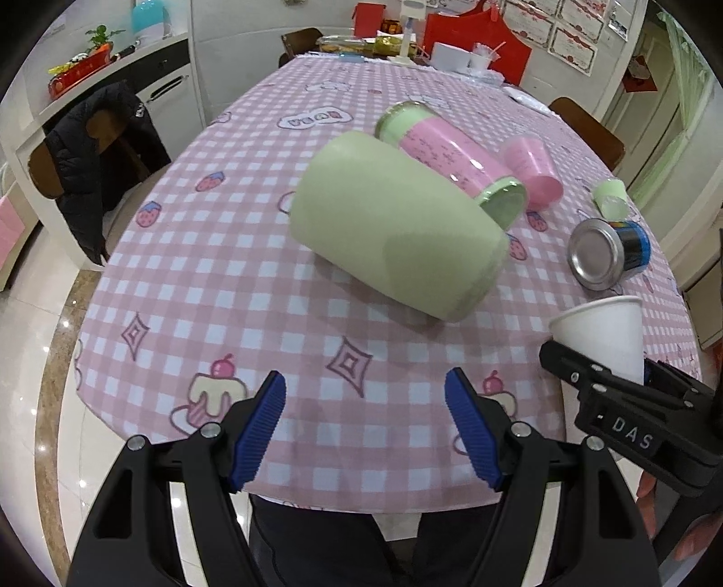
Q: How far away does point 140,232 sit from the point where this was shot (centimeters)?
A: 17.7 centimetres
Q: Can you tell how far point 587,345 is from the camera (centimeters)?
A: 11.7 centimetres
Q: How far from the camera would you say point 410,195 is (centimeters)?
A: 11.9 centimetres
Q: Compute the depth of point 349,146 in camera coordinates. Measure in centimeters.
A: 12.2 centimetres
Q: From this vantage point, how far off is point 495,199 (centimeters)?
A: 15.7 centimetres
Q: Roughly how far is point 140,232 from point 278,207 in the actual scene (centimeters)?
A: 12.8 centimetres
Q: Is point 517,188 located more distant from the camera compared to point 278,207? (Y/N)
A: N
